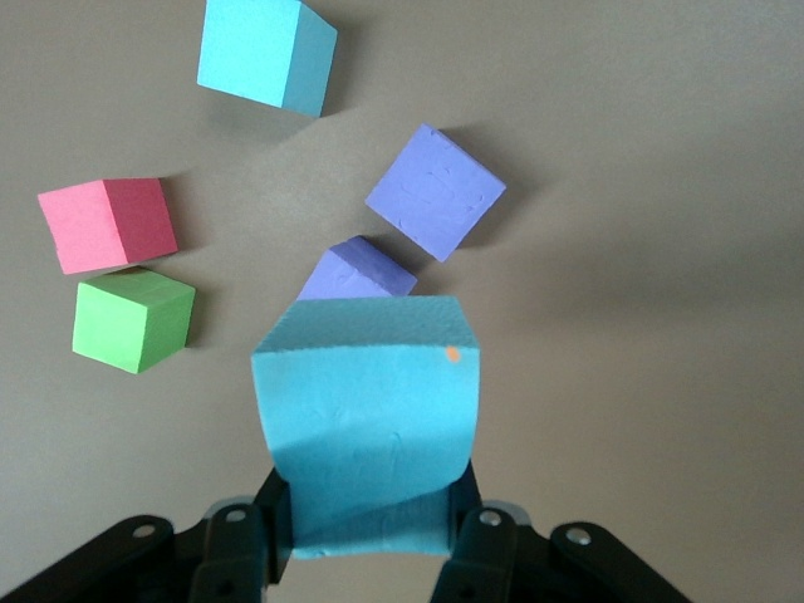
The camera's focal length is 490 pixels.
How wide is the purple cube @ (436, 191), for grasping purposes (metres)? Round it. Probably around 0.06 metres.
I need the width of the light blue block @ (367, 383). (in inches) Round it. roughly 2 inches
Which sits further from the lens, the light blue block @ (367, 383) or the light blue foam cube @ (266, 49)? The light blue foam cube, it's more distant.
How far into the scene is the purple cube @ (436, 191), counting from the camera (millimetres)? About 290 millimetres from the camera.
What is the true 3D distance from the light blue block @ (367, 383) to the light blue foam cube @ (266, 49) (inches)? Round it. About 10 inches, straight-line.
